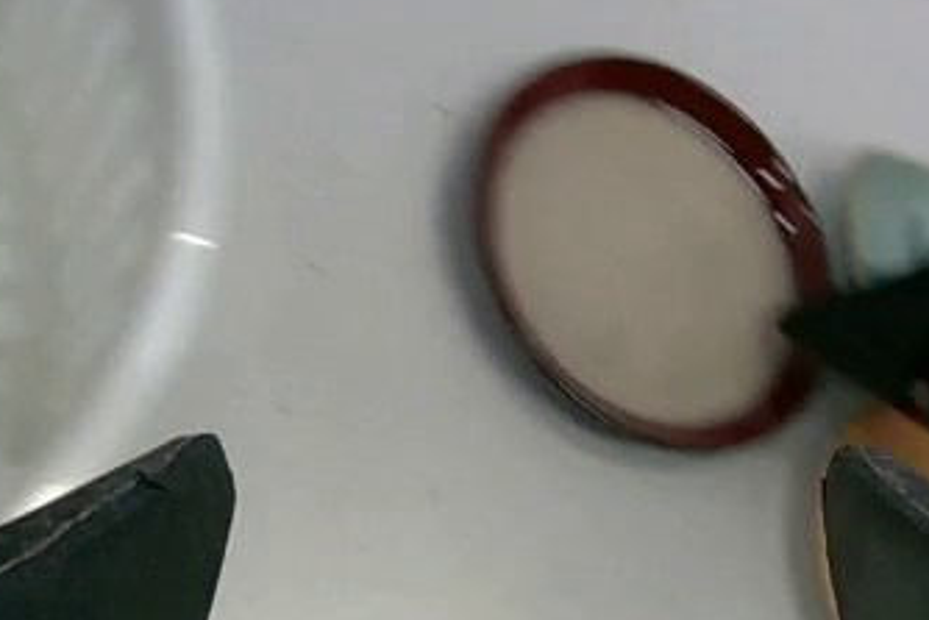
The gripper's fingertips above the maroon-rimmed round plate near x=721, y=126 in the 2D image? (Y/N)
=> N.
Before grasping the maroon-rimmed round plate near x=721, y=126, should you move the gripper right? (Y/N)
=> Y
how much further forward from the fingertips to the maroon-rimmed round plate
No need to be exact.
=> Looks like 37 cm.
